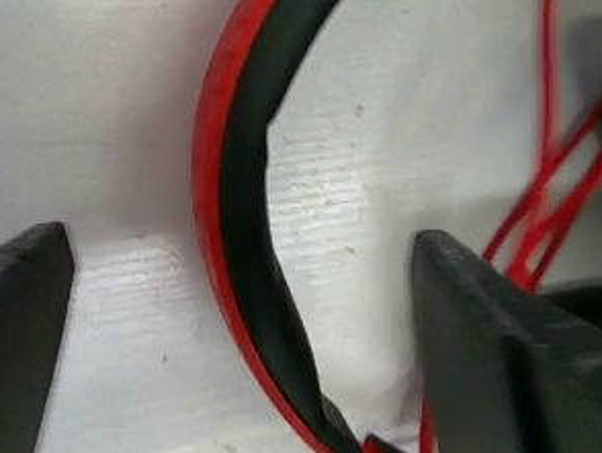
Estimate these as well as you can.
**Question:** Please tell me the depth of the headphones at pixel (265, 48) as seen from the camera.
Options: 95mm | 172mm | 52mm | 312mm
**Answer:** 172mm

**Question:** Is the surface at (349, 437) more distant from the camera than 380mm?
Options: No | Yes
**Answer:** No

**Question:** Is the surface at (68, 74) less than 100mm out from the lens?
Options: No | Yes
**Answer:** No

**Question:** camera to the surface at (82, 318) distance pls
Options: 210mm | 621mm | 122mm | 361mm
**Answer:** 210mm

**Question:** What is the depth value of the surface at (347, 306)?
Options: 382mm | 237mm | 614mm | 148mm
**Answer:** 237mm

